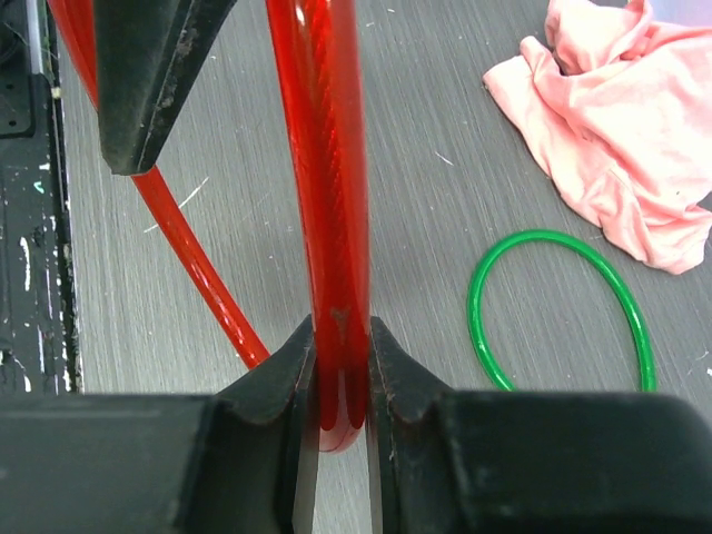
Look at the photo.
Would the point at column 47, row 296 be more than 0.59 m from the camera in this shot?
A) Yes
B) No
B) No
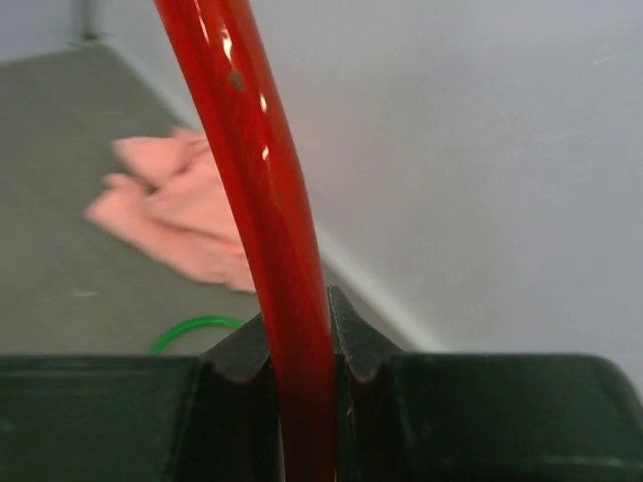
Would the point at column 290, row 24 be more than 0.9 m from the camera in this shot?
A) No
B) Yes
A) No
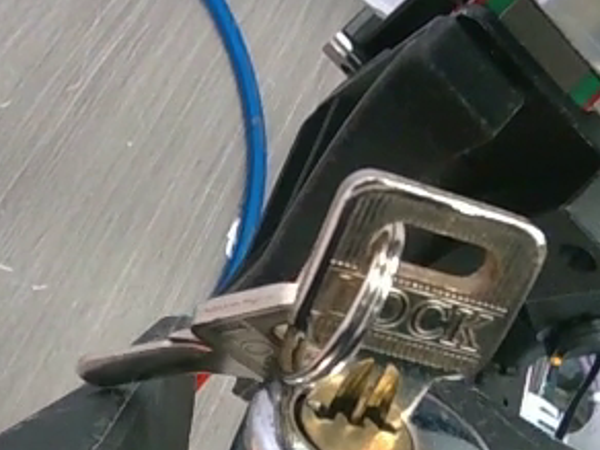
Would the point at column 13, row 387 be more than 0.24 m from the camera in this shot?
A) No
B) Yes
B) Yes
